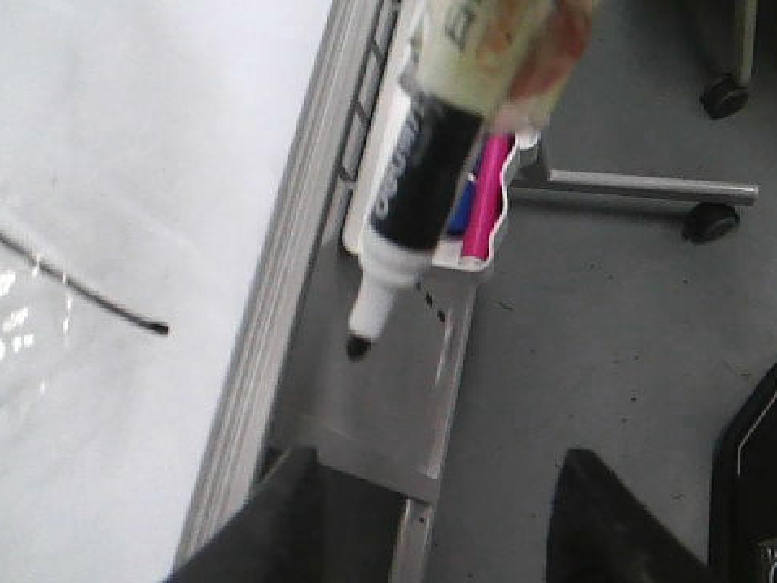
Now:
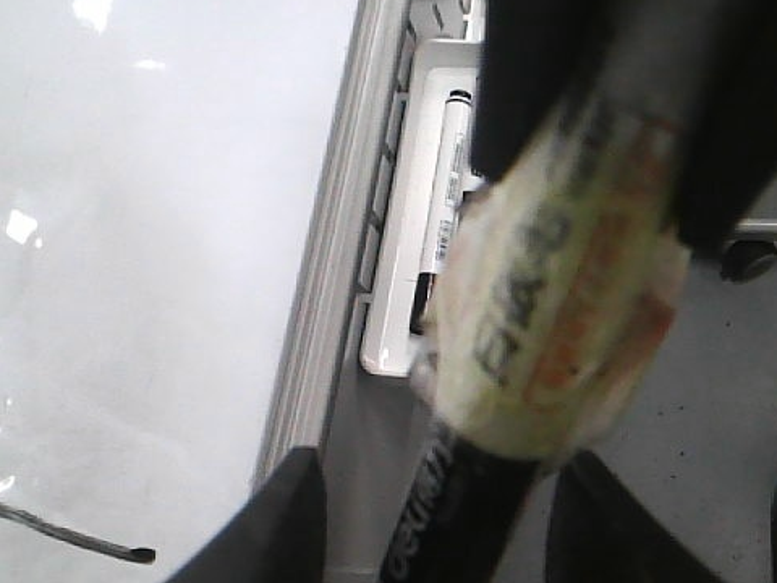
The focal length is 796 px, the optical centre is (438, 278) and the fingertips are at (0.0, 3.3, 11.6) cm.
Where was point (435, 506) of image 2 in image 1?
[410, 153]
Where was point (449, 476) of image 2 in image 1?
[421, 127]
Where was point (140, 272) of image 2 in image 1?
[165, 93]
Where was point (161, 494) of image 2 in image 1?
[176, 282]
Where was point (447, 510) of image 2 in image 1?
[418, 153]
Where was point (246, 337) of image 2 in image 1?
[252, 164]
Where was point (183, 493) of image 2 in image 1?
[195, 285]
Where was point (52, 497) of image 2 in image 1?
[89, 267]
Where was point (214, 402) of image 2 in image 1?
[223, 213]
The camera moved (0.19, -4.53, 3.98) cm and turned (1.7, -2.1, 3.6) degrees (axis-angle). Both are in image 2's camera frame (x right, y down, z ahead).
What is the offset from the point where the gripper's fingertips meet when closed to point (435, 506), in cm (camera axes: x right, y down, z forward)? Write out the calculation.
Match in image 1: (410, 153)
Lens distortion: small
Corrected for the turn = (410, 153) rotated by (-1.7, 2.1, -3.6) degrees = (432, 178)
Shift in y = 178 − 506 = -328 px
Pixels from centre = 178 − 278 = -100 px
Depth = (focal length × move down − pixels from centre × move ahead) ÷ shift = (796 × (-4.53) − (-100) × 3.98) ÷ (-328) = (-3605.88 − (-398)) ÷ (-328) = -3207.88 ÷ (-328) = 9.8 cm
Right of the camera = (x − centre x) × depth ÷ focal length = (435 − 438) × 9.8 ÷ 796 = 0.0 cm
Down from the camera = (y − centre y) × depth ÷ focal length = (506 − 278) × 9.8 ÷ 796 = 2.8 cm
From the fingertips = (right, down, depth) − fingertips = (0.0, 2.8, 9.8) − (0.0, 3.3, 11.6) = (0.0, -0.5, -1.8) cm
Between the fingers? maybe
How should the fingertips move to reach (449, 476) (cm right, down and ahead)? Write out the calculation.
Match in image 1: (421, 127)
Lens distortion: small
Corrected for the turn = (421, 127) rotated by (-1.7, 2.1, -3.6) degrees = (442, 152)
Shift in y = 152 − 476 = -324 px
Pixels from centre = 152 − 278 = -126 px
Depth = (focal length × move down − pixels from centre × move ahead) ÷ shift = (796 × (-4.53) − (-126) × 3.98) ÷ (-324) = (-3605.88 − (-501.48)) ÷ (-324) = -3104.4 ÷ (-324) = 9.6 cm
Right of the camera = (x − centre x) × depth ÷ focal length = (449 − 438) × 9.6 ÷ 796 = 0.1 cm
Down from the camera = (y − centre y) × depth ÷ focal length = (476 − 278) × 9.6 ÷ 796 = 2.4 cm
From the fingertips = (right, down, depth) − fingertips = (0.1, 2.4, 9.6) − (0.0, 3.3, 11.6) = (0.1, -0.9, -2.0) cm
Between the fingers? maybe
